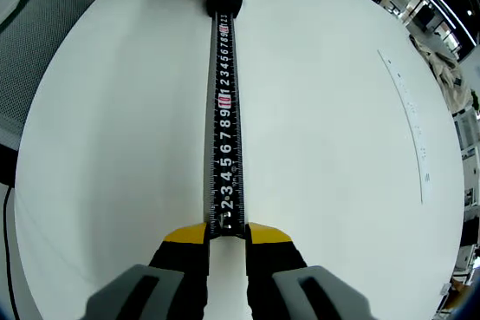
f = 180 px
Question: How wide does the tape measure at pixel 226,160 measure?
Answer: 2.1 cm

